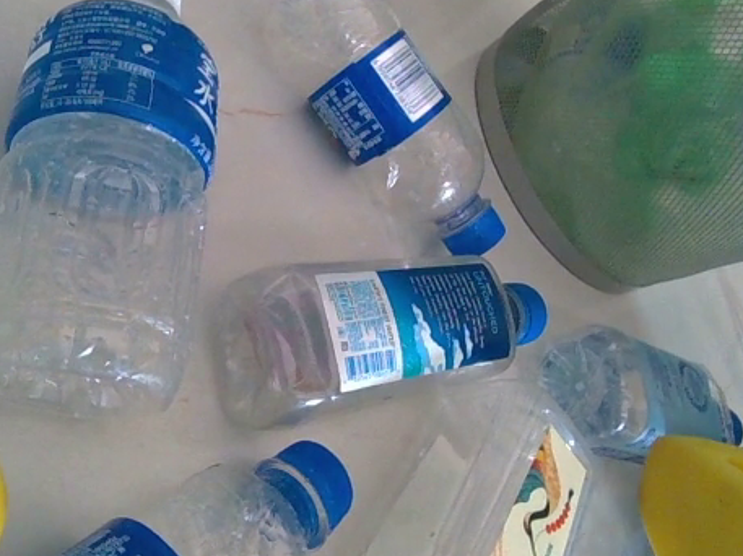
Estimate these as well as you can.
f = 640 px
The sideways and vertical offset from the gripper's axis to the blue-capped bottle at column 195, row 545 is 30 millimeters left and 65 millimeters down.
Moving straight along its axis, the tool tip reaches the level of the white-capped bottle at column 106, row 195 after 89 millimeters.
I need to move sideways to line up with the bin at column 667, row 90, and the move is 184 millimeters right.
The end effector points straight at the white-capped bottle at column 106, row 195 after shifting 57 millimeters left and 7 millimeters up.
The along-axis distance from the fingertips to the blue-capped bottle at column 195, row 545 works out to 39 millimeters.
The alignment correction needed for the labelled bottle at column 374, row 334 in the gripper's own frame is 20 millimeters right and 55 millimeters down.
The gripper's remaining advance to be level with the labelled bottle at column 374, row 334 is 116 millimeters.
